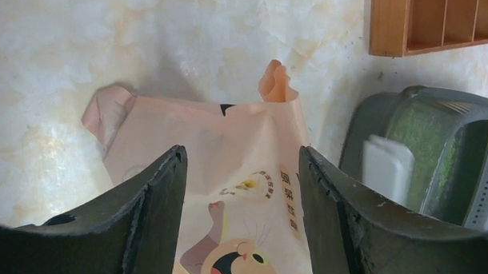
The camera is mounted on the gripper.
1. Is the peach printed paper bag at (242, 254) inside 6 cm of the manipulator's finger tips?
Nope.
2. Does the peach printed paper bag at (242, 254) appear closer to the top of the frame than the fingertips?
Nope.
